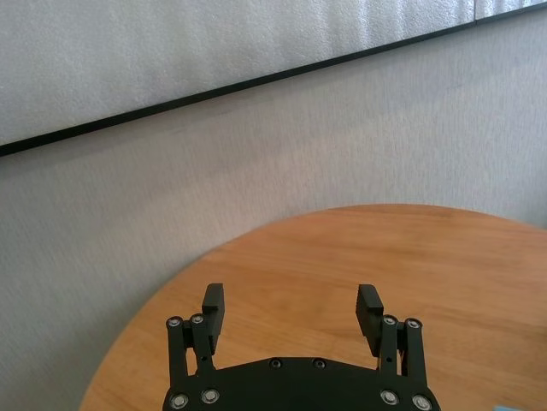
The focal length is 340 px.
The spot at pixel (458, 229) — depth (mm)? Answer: About 475 mm
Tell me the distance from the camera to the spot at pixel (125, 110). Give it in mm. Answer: About 429 mm
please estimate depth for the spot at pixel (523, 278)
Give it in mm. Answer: About 368 mm
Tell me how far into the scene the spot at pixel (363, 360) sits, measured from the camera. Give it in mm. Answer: About 321 mm
